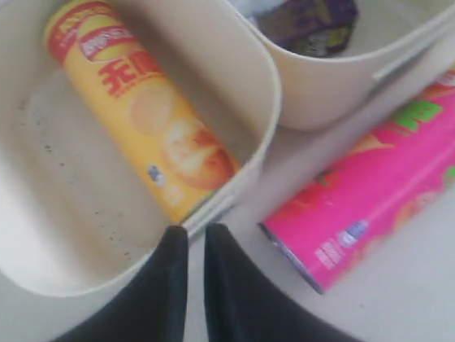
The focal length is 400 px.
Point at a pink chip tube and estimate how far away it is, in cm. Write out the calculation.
Position in the image: (379, 203)
Endpoints: (356, 146), (413, 214)
Span in the image = √((413 − 356)² + (214 − 146)²) = 89 px
Real span ≈ 5.9 cm
Distance = focal length × real span / span in the image = 400 × 5.9 / 89 = 26.5 cm
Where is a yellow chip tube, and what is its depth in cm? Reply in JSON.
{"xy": [139, 106], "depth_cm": 27.8}
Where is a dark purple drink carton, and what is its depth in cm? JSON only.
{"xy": [309, 20], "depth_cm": 33.0}
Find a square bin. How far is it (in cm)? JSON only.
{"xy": [318, 89], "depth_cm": 24.4}
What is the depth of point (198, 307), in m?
0.340
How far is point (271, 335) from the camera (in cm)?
6.7
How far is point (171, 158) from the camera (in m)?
0.262
